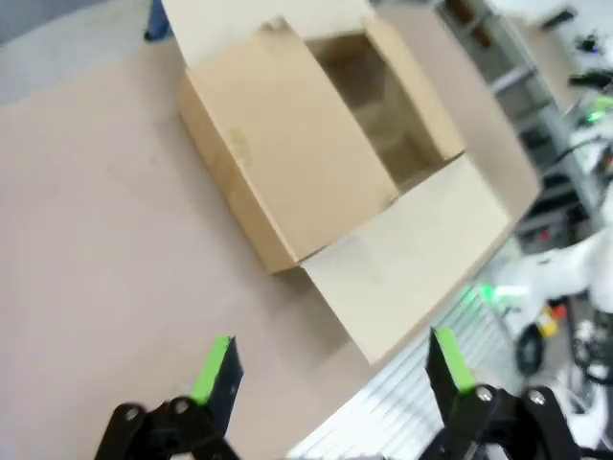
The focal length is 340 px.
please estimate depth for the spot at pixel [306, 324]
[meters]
0.447 meters.

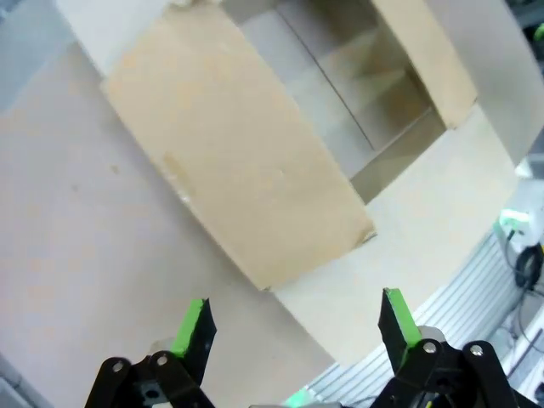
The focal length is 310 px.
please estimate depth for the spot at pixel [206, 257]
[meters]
0.367 meters.

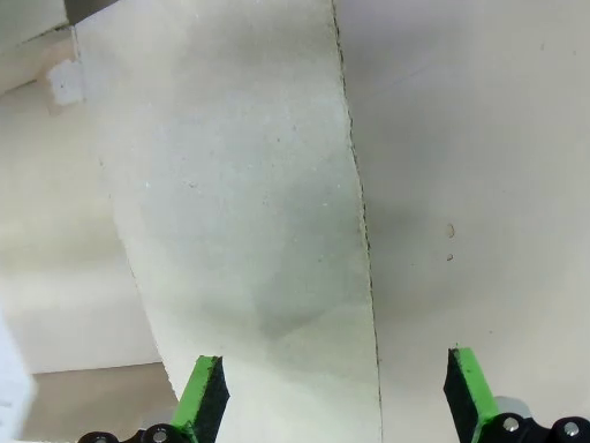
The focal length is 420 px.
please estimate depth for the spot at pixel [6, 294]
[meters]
0.335 meters.

